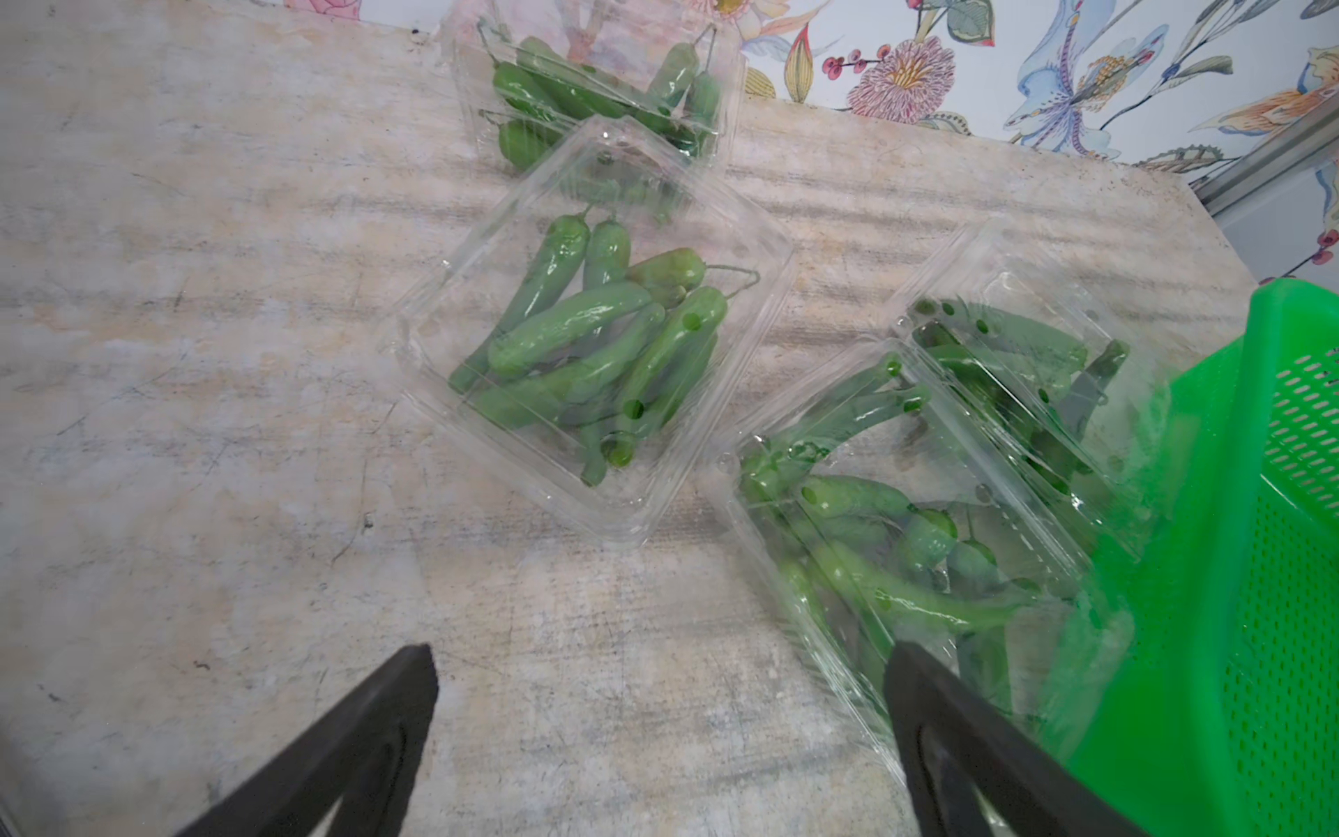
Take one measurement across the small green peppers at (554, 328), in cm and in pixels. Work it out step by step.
Real size ≈ 7.8 cm
Edge pixels: (488, 364), (637, 285)
Apparent size = √((637 − 488)² + (364 − 285)²) = 169 px
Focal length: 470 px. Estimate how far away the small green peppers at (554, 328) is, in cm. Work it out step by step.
Distance from the camera = focal length × real size ÷ apparent size = 470 × 7.8 ÷ 169 = 21.7 cm
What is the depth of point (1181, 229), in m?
0.49
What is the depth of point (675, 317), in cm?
23.3
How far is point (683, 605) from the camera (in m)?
0.23
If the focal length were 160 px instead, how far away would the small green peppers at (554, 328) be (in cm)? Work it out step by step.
Distance from the camera = focal length × real size ÷ apparent size = 160 × 7.8 ÷ 169 = 7.4 cm
